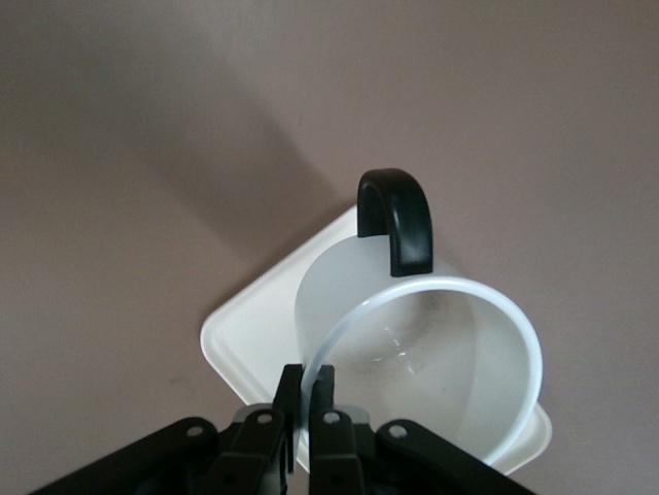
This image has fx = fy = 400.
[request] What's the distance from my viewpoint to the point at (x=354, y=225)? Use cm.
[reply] 35.1 cm
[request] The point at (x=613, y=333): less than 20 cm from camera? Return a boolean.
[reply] false
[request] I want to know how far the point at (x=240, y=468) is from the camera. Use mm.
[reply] 89 mm
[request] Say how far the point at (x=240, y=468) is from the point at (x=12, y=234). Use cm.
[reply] 38.2 cm
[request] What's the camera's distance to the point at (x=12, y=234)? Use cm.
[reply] 35.5 cm
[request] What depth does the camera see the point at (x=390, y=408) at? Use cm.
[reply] 19.7 cm
